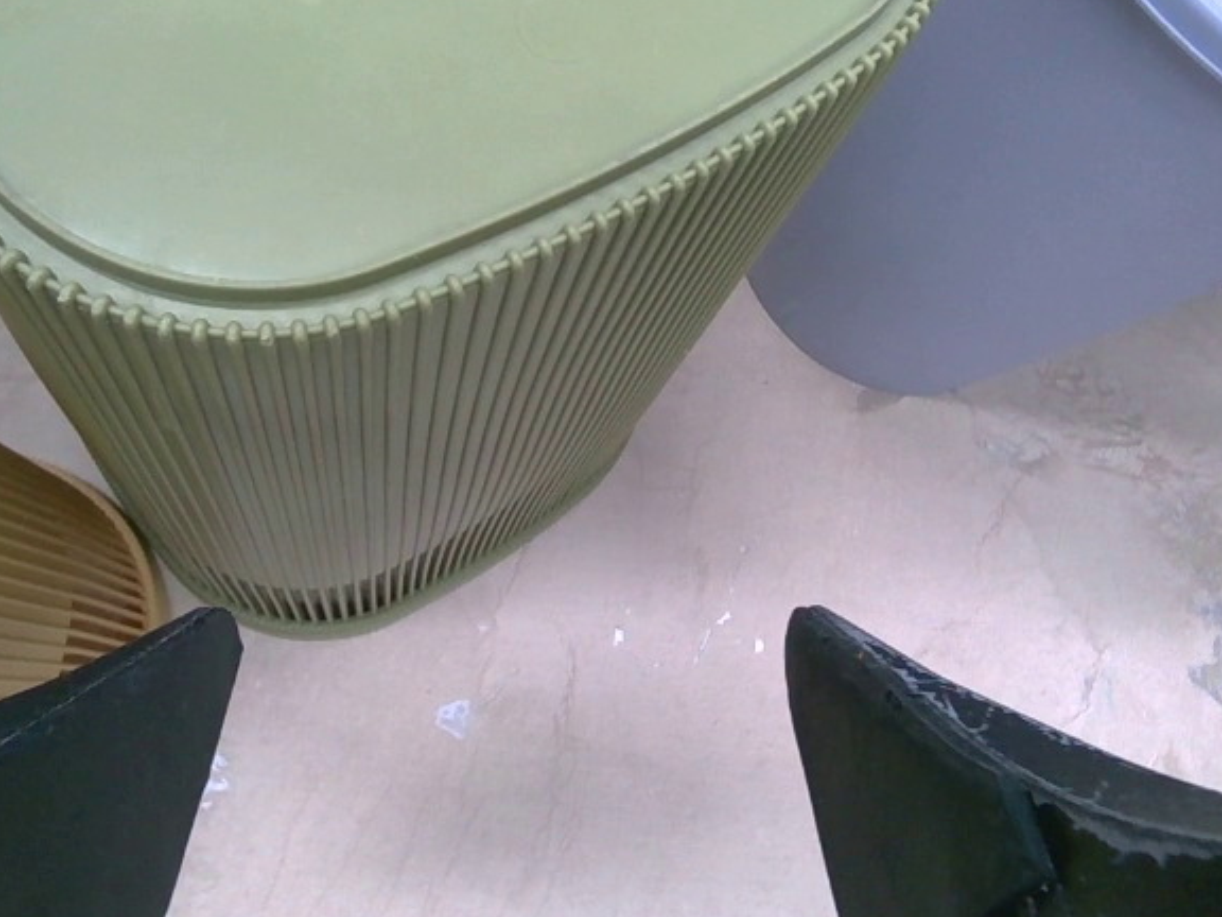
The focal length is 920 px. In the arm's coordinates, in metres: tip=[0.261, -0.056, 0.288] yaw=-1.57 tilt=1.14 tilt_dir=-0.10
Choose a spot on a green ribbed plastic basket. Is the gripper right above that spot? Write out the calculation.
Green ribbed plastic basket: at (357, 200)
Going straight down, the gripper lands at: (407, 697)
Offset right in the image ≈ -0.029 m
Offset up in the image ≈ 0.059 m
Image right, in the arm's axes = (cos(yaw), sin(yaw)) = (cos(-1.57), sin(-1.57)) = (0.001, -1.000)
Image up, in the arm's axes = (-sin(yaw), cos(yaw)) = (1.000, 0.001)
Move = offset right × image right + offset up × image up = -0.029 × (0.001, -1.000) + 0.059 × (1.000, 0.001) = (0.059, 0.029) m
Target = tip + move = (0.261, -0.056) + (0.059, 0.029) = (0.320, -0.027) m
Distance to move = √(0.059² + 0.029²) = 0.066 m
Lined up (within 0.02 m)? 0.066 ≥ 0.02, so no
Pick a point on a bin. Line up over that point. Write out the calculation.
Bin: at (1157, 115)
Going straight down, the gripper lands at: (407, 697)
Offset right in the image ≈ 0.192 m
Offset up in the image ≈ 0.155 m
Image right, in the arm's axes = (cos(yaw), sin(yaw)) = (cos(-1.57), sin(-1.57)) = (0.001, -1.000)
Image up, in the arm's axes = (-sin(yaw), cos(yaw)) = (1.000, 0.001)
Move = offset right × image right + offset up × image up = 0.192 × (0.001, -1.000) + 0.155 × (1.000, 0.001) = (0.155, -0.192) m
Target = tip + move = (0.261, -0.056) + (0.155, -0.192) = (0.416, -0.248) m
Distance to move = √(0.155² + (-0.192)²) = 0.247 m
Lined up to begin with (within 0.02 m)? 0.247 ≥ 0.02, so no
